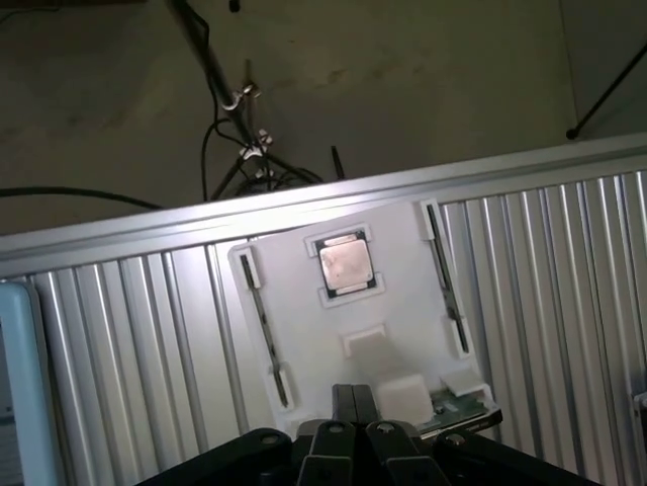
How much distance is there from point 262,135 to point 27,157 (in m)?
0.81

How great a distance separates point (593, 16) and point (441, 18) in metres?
0.43

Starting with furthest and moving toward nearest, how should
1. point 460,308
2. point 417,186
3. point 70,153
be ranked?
point 70,153, point 417,186, point 460,308

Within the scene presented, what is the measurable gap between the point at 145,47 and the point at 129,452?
119.5cm

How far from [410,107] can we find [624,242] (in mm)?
951

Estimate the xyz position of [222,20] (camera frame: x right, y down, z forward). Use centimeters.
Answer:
(-30.3, -68.9, 119.8)

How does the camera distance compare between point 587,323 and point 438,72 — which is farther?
point 438,72

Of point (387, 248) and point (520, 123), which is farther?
point (520, 123)

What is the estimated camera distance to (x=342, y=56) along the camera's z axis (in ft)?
4.03

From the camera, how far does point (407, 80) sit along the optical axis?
1.24 metres

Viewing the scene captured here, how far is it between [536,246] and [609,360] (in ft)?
0.45

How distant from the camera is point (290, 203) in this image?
1.193 ft

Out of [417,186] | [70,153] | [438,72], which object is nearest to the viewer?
[417,186]

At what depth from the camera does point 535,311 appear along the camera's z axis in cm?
38.1

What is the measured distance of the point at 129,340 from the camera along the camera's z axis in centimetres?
35.3

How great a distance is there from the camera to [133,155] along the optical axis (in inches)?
46.18

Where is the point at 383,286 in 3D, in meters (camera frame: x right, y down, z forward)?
(0.054, 0.034, 0.353)

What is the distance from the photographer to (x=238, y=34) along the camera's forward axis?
1.20 metres

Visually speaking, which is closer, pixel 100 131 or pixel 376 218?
pixel 376 218

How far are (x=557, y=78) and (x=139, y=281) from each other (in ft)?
4.68

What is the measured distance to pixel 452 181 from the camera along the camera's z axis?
0.38 m

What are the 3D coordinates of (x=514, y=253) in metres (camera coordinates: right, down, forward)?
(0.183, 0.006, 0.380)

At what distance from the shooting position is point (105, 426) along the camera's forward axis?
0.35 metres
